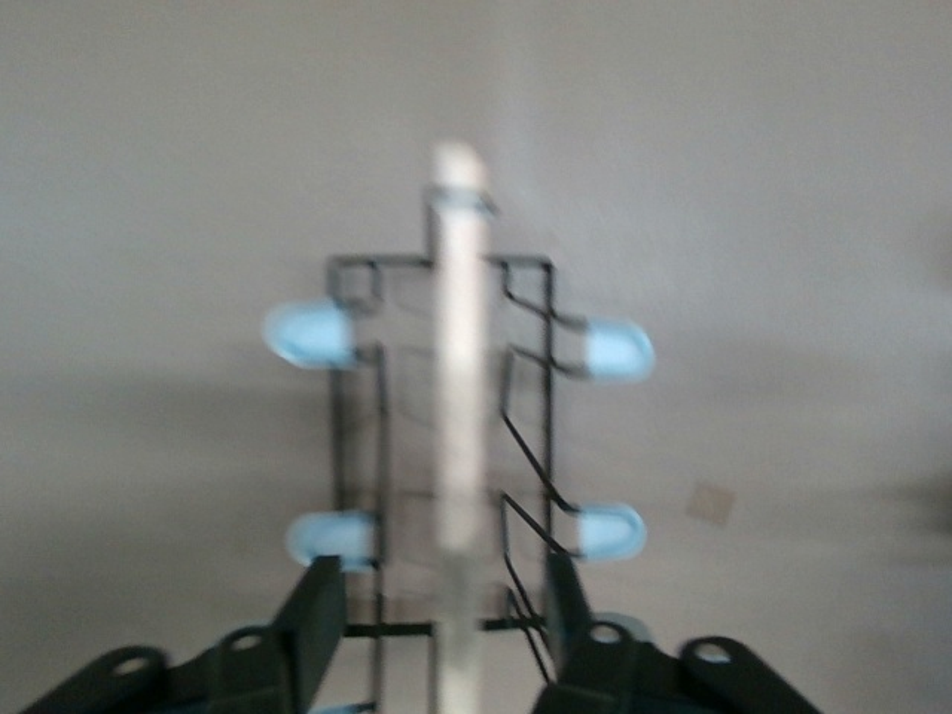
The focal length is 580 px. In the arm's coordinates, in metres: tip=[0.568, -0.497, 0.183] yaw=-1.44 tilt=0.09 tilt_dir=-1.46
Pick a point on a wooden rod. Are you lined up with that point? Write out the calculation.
Wooden rod: pixel (457, 372)
Spot straight below the gripper: (437, 471)
Error right in the picture ≈ 0.010 m
Error up in the picture ≈ 0.048 m
Picture right, in the arm's axes = (cos(yaw), sin(yaw)) = (cos(-1.44), sin(-1.44)) = (0.130, -0.991)
Picture up, in the arm's axes = (-sin(yaw), cos(yaw)) = (0.991, 0.130)
Move = error right × picture right + error up × picture up = 0.010 × (0.130, -0.991) + 0.048 × (0.991, 0.130) = (0.049, -0.004) m
Target = tip + move = (0.568, -0.497) + (0.049, -0.004) = (0.617, -0.501) m
Length of the move = √(0.049² + (-0.004)²) = 0.049 m
Lined up (within 0.02 m)? 0.049 ≥ 0.02, so no
